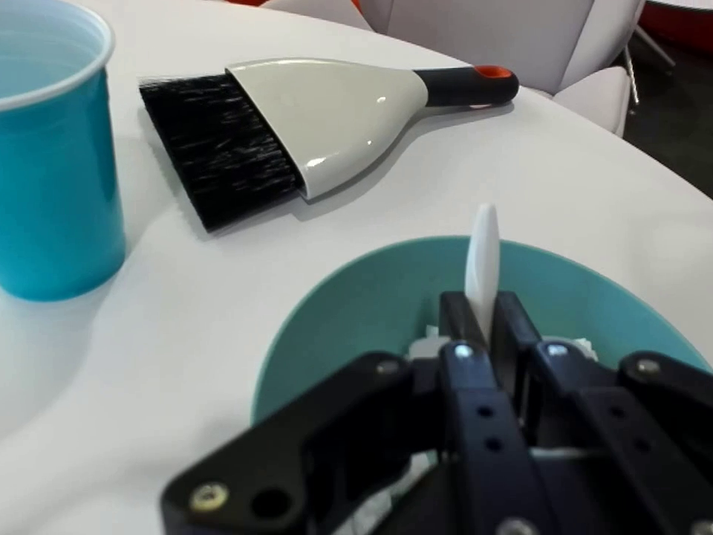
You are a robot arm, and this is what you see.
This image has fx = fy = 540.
Query: Estimate how far from the lens the spoon seen at (x=483, y=260) is. Report lengths in m. Digits only.
Result: 0.164
Query: Who is nearer to the camera, the surface at (x=575, y=82) or the surface at (x=238, y=276)?
Result: surface at (x=238, y=276)
Query: which is deeper the surface at (x=34, y=334) or the surface at (x=307, y=421)
Result: surface at (x=34, y=334)
Query: Work out how far the surface at (x=557, y=22) is from the camera's viewpoint. Report lengths in m. Digits only.
Result: 1.030
Query: Less than 0.22 meters between the lens and the surface at (x=465, y=367)?
Result: Yep
Query: Range to the surface at (x=140, y=323) in m? Digits only.
Result: 0.273
Query: Distance between the surface at (x=557, y=22) and the spoon seen at (x=483, y=260) please
Report lengths in m. Digits only.
Result: 1.043
